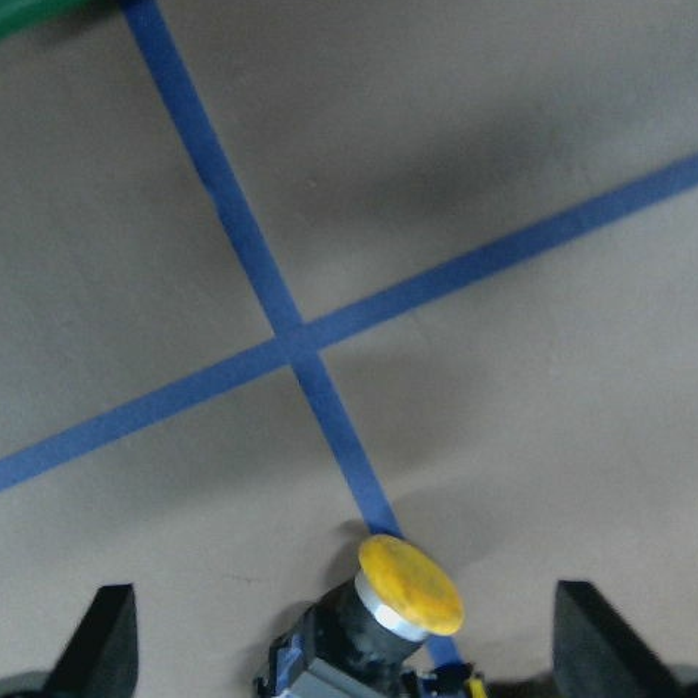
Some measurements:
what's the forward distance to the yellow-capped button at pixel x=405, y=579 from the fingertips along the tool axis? 4.7 centimetres
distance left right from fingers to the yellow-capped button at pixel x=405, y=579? 2.1 centimetres to the right
